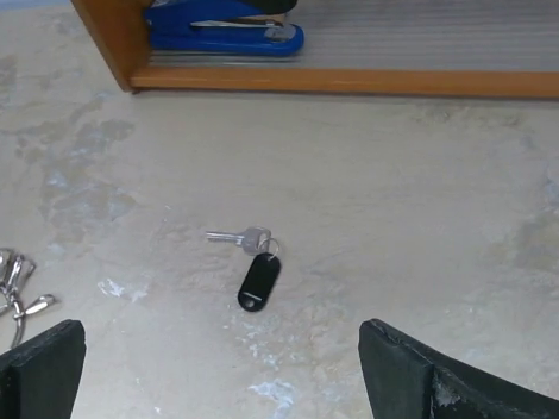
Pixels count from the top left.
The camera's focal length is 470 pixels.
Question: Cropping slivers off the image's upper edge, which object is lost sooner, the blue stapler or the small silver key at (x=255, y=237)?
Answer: The blue stapler.

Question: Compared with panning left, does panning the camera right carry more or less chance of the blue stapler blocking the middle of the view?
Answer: Less.

